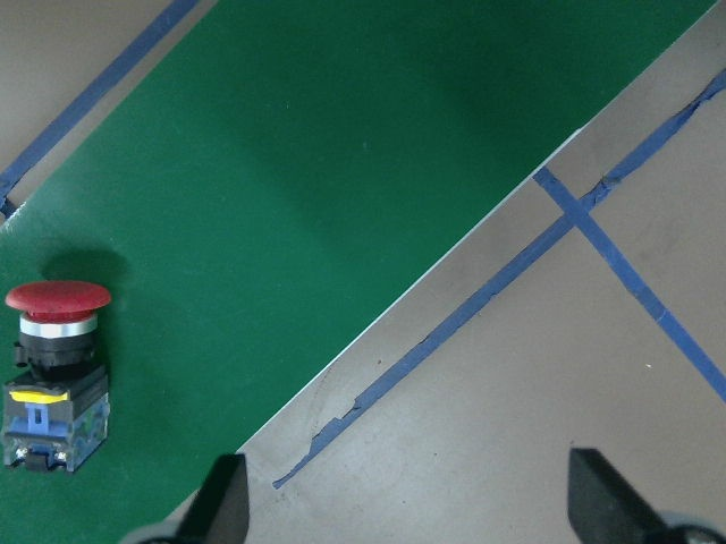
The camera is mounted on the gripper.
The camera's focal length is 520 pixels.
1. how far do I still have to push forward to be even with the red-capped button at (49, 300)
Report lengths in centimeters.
6.1 centimeters
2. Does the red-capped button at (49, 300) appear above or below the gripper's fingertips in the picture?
above
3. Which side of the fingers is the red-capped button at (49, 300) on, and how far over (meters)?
0.143 meters left
